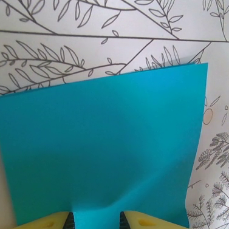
- How far is the paper at pixel column 102, row 146 beyond where the jaws currently end, along the gripper axis? Round it. Reply in plain English.
- 1 cm forward.
- So if I just push forward from here, do I pass within 4.5 cm of the paper at pixel column 102, row 146? Return a boolean.
- True
